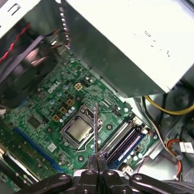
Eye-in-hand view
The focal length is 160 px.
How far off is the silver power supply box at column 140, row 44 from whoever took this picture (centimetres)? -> 15.3 cm
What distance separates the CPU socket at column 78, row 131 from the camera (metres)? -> 0.277 m
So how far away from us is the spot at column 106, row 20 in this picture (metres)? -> 0.151 m
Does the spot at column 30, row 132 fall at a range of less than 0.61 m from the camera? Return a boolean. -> true
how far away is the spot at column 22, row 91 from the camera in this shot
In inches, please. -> 8.6 in
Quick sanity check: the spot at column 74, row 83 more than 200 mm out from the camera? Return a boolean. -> true
